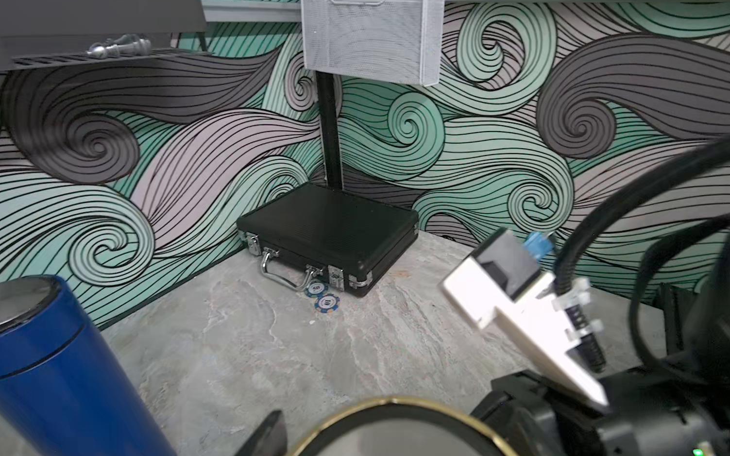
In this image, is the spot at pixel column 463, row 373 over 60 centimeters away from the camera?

No.

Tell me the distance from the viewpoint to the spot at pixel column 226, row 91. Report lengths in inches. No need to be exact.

25

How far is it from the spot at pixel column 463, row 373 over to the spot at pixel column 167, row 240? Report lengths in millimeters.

543

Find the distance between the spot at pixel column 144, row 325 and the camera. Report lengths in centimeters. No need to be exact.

53

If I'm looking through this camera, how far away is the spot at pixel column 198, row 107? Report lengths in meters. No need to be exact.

0.61

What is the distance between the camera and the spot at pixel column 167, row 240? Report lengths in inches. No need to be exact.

24

